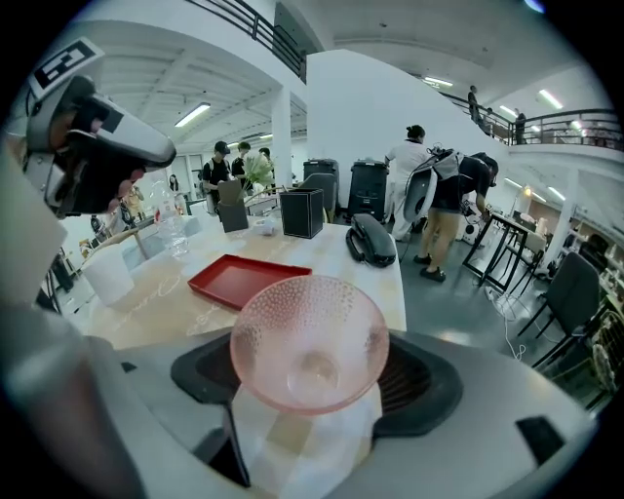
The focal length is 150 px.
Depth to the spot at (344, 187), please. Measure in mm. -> 2616 millimeters
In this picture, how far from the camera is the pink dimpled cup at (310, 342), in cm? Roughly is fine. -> 9 centimeters
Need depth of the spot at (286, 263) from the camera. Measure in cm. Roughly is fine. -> 28 centimeters
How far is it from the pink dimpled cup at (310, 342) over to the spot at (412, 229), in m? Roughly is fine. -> 2.70 meters
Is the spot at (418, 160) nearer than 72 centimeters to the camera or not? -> no
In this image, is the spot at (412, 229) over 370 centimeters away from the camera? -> no
